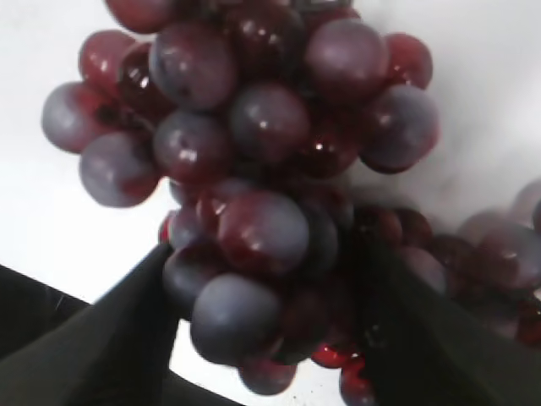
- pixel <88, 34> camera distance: 4.8 inches
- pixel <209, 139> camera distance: 3.4 inches
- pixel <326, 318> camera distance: 3.8 inches
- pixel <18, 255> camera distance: 6.8 inches
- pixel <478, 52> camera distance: 4.5 inches
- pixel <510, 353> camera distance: 2.6 inches
